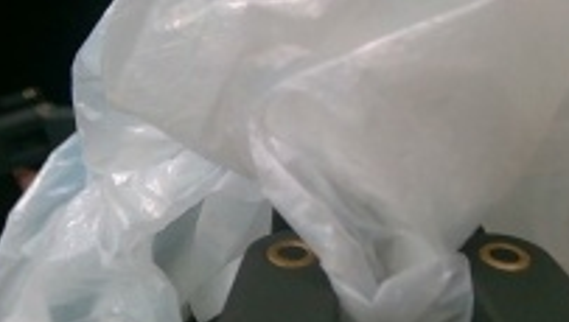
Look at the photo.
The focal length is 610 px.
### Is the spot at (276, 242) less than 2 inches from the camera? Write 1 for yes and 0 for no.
0

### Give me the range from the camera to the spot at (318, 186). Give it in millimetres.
77 millimetres

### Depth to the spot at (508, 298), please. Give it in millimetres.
67 millimetres

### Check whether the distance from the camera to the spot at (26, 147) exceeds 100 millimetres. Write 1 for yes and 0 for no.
1

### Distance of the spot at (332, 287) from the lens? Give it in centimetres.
7.0 centimetres

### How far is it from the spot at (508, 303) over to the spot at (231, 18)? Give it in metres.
0.055 metres

